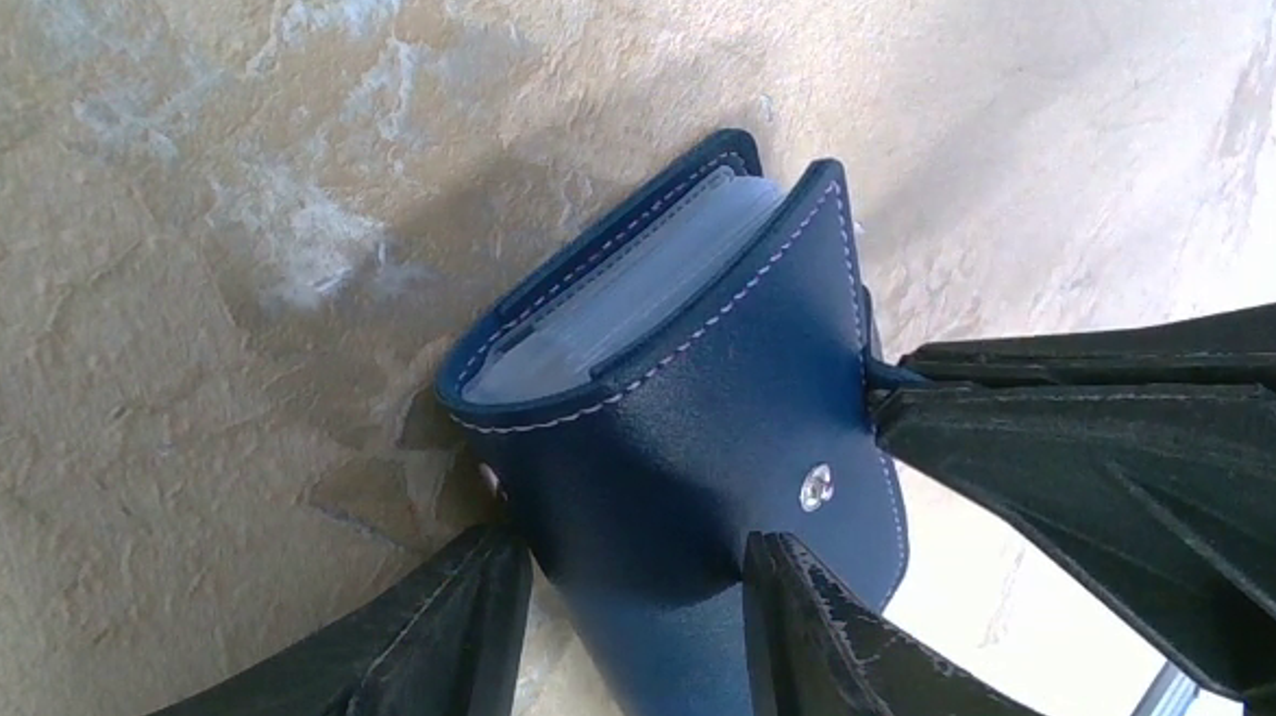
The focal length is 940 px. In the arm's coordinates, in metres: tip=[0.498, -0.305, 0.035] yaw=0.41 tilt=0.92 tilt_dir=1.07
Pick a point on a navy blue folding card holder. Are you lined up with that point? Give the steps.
Navy blue folding card holder: at (704, 449)
Spot straight below the gripper: (635, 542)
Offset right in the image ≈ 0.006 m
Offset up in the image ≈ 0.017 m
Image right, in the arm's axes = (cos(yaw), sin(yaw)) = (cos(0.41), sin(0.41)) = (0.917, 0.399)
Image up, in the arm's axes = (-sin(yaw), cos(yaw)) = (-0.399, 0.917)
Move = offset right × image right + offset up × image up = 0.006 × (0.917, 0.399) + 0.017 × (-0.399, 0.917) = (-0.001, 0.018) m
Target = tip + move = (0.498, -0.305) + (-0.001, 0.018) = (0.497, -0.287) m
Length of the move = √((-0.001)² + 0.018²) = 0.018 m
Lined up (within 0.02 m)? 0.018 < 0.02, so yes
